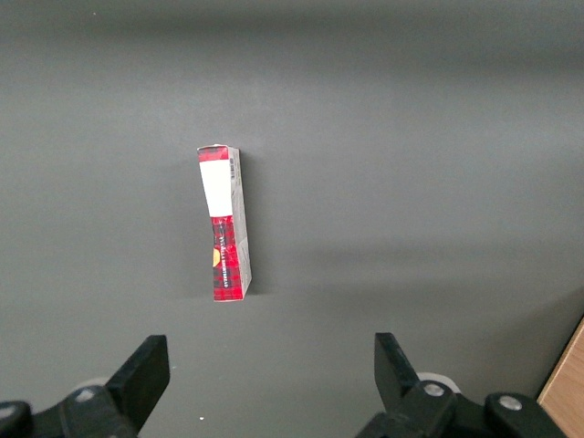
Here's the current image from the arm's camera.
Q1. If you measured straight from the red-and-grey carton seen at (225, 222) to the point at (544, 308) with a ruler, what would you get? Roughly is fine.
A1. 52 centimeters.

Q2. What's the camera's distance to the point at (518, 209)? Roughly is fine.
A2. 53 centimeters.

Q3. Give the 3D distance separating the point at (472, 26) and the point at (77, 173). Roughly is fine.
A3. 60 centimeters.

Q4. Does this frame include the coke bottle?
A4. No.

